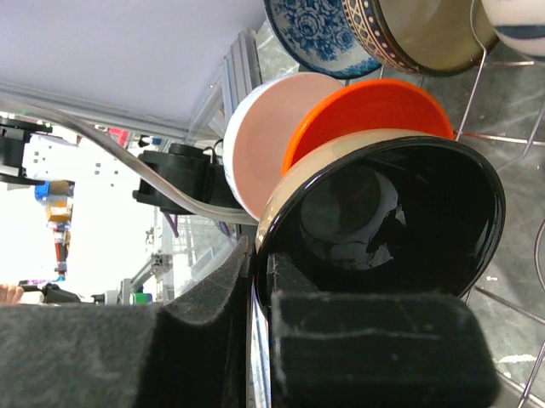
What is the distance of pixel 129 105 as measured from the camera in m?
0.714

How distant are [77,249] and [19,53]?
210.0 cm

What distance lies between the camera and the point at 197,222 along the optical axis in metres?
0.693

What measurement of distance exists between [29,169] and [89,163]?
10.0 centimetres

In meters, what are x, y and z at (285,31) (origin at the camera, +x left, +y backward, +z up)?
(-0.005, -0.265, 0.136)

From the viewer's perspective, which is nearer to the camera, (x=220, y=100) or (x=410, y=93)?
(x=410, y=93)

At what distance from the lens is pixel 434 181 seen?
0.524 ft

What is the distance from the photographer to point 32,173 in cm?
45.4

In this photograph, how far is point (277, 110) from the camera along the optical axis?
23.5 centimetres

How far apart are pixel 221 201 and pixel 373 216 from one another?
0.988 feet

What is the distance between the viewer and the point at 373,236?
0.185 metres

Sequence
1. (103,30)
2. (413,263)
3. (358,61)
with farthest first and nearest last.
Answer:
(103,30) → (358,61) → (413,263)

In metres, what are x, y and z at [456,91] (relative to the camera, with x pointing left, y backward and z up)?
(-0.136, -0.254, 0.085)

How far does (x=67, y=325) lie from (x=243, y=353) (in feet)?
0.136

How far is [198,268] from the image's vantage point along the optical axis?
661mm

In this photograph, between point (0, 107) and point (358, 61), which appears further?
point (358, 61)

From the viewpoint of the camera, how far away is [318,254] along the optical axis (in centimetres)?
18.4

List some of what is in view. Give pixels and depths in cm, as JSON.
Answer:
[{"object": "blue-and-white bowl", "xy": [311, 34], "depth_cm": 27.9}, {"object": "tan bowl", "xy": [383, 221], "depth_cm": 18.4}, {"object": "white bowl", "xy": [255, 136], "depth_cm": 23.3}, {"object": "orange-red bowl", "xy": [366, 106], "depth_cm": 19.2}]
